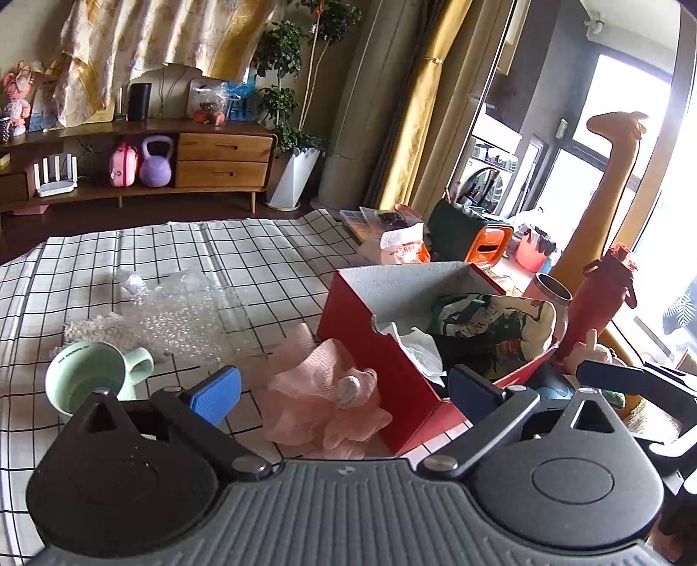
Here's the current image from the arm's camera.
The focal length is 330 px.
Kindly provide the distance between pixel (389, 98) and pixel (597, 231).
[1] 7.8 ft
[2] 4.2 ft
2
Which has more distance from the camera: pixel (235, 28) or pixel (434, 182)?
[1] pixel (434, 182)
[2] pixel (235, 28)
1
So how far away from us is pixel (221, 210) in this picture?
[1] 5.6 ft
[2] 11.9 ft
1
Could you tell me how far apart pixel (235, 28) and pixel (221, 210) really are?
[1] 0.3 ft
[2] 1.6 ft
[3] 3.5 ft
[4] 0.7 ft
3
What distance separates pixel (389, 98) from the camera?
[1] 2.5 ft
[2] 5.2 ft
2
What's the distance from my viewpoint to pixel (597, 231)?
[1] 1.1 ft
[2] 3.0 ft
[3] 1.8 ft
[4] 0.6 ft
2
